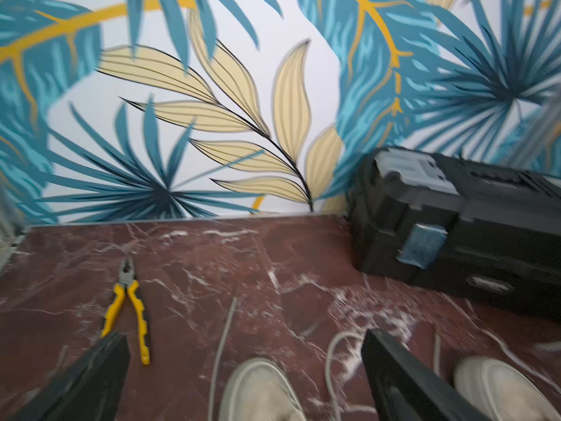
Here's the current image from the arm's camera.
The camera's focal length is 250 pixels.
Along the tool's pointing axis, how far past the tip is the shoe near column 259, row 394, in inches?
3.6
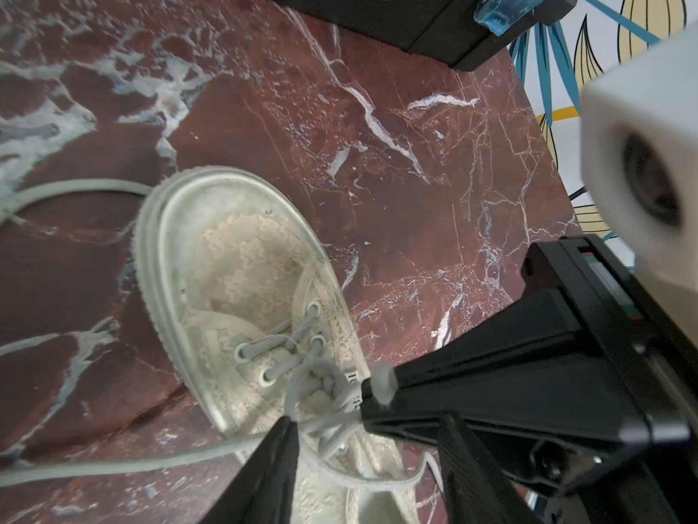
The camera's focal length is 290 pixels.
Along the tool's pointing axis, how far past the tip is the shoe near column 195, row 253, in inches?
2.3
